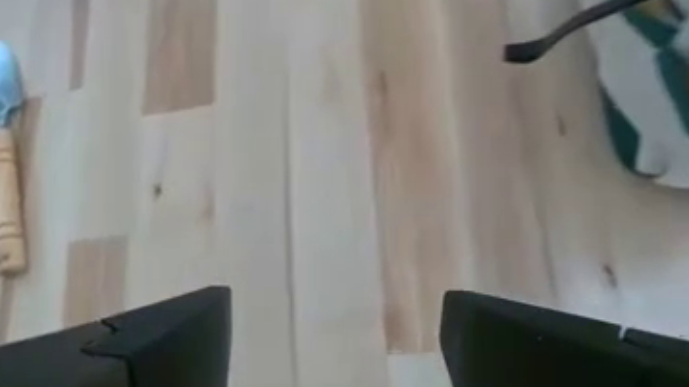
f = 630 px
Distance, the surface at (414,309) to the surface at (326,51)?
Best guess: 0.154 metres.
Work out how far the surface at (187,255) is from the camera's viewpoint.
The surface at (187,255) sits about 0.334 metres away.
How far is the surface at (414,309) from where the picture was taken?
0.305 metres, roughly.
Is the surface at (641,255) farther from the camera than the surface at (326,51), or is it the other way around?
Probably the surface at (326,51).
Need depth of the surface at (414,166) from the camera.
Maybe 0.329 metres.
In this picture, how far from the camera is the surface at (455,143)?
The camera is 0.329 metres from the surface at (455,143).
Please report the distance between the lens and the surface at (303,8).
About 0.372 metres.
